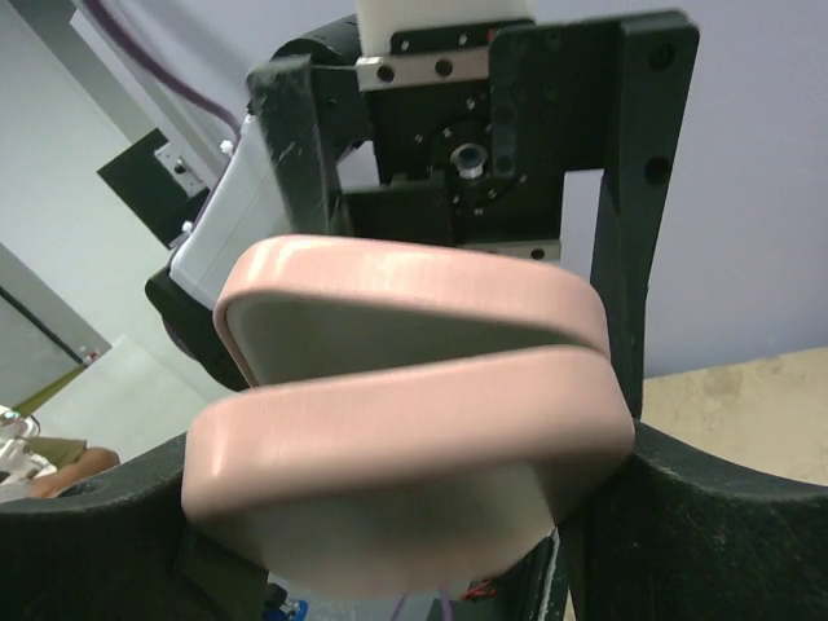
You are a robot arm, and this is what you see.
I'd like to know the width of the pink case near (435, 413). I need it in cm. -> about 5.9 cm
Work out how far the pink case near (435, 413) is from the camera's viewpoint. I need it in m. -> about 0.069 m
